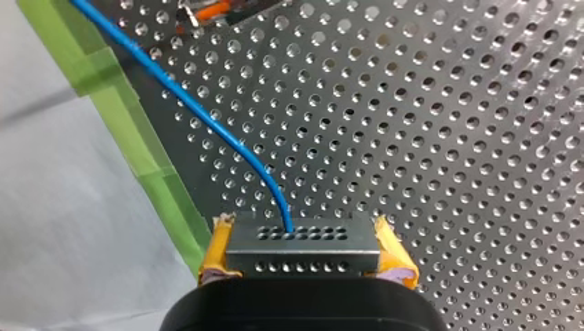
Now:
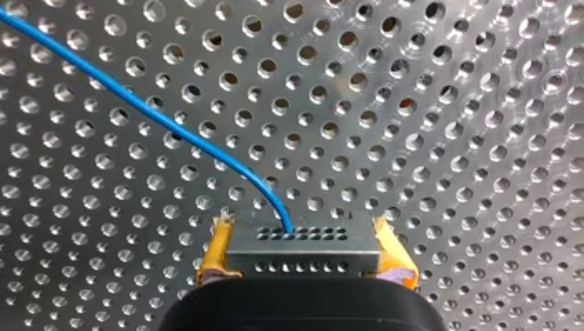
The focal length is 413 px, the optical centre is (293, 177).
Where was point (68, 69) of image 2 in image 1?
[339, 131]
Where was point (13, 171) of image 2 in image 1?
[292, 194]
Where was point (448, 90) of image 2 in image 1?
out of view
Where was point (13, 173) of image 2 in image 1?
[292, 195]
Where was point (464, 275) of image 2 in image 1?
out of view
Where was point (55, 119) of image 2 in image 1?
[326, 161]
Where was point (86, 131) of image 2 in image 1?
[343, 168]
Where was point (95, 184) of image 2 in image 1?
[344, 201]
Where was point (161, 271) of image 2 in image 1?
hidden
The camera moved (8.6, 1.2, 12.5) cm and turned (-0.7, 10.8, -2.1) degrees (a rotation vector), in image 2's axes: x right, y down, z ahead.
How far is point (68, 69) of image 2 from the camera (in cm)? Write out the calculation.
Match in image 1: (339, 131)
Lens distortion: small
Corrected for the turn = (339, 131) rotated by (0.7, -10.8, 2.1) degrees = (263, 126)
Parallax in x = 263 - 68 = 195 px
Pixels from centre = 263 - 293 = -30 px
Depth = (focal length * move right - pixels from centre * move ahead) / parallax = (413 * 8.6 - (-30) * 12.5) / 195 = (3551.8 - (-375)) / 195 = 3926.8 / 195 = 20.1 cm
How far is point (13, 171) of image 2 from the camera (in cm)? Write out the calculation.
Match in image 1: (292, 194)
Lens distortion: small
Corrected for the turn = (292, 194) rotated by (0.7, -10.8, 2.1) degrees = (213, 188)
Parallax in x = 213 - 13 = 200 px
Pixels from centre = 213 - 293 = -80 px
Depth = (focal length * move right - pixels from centre * move ahead) / parallax = (413 * 8.6 - (-80) * 12.5) / 200 = (3551.8 - (-1000)) / 200 = 4551.8 / 200 = 22.8 cm
